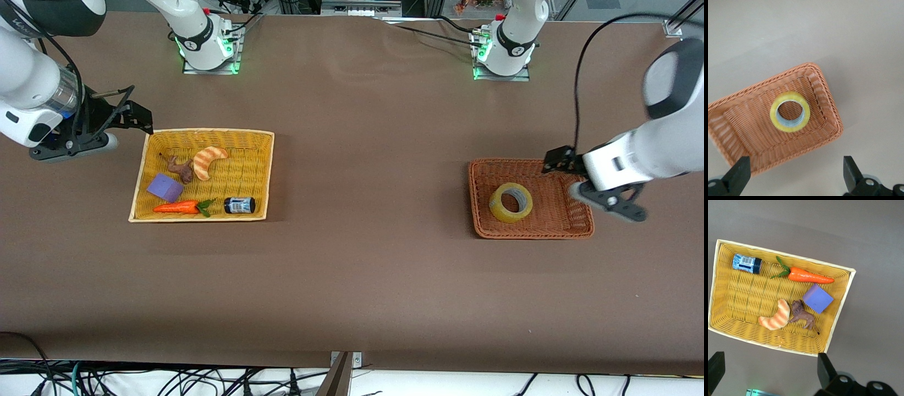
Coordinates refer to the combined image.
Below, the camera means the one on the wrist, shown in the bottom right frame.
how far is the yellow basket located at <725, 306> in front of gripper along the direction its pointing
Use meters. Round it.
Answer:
0.37
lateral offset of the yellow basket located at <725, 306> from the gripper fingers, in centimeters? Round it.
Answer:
left 18
